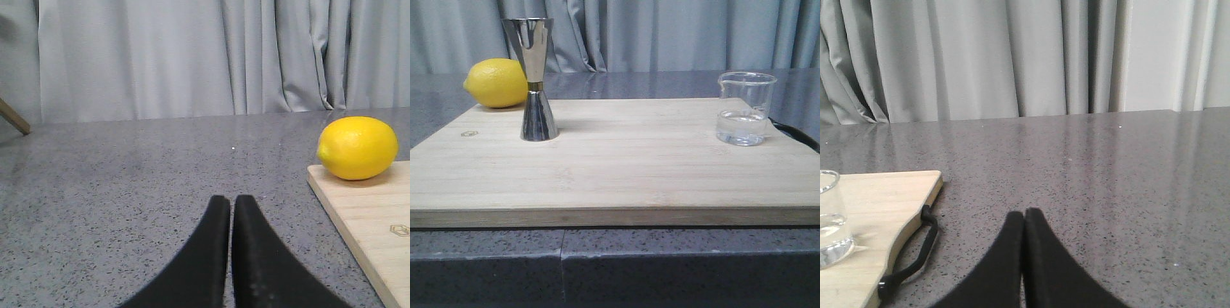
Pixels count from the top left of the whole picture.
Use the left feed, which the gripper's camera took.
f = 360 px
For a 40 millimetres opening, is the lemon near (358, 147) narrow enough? No.
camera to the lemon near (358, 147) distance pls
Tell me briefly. Relative to the camera, the lemon near (358, 147) sits at a depth of 341 millimetres.
